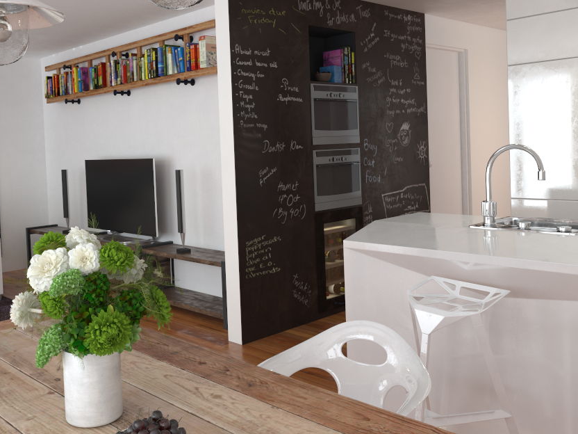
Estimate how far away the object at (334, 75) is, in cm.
495.1
